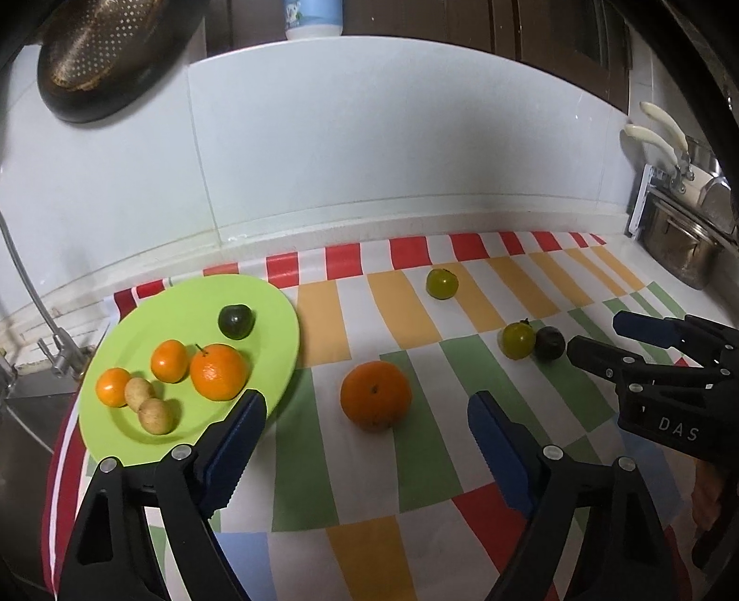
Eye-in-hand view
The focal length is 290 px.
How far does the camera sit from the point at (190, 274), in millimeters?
The depth is 273 mm.
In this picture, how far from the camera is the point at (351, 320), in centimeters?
That's 24.3 cm.
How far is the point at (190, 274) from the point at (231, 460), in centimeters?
That's roughly 26.4 cm.
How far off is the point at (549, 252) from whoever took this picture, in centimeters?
Around 33.3 cm.
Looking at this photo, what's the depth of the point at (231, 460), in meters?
0.073 m or so.
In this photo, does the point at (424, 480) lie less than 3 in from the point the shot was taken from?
nope
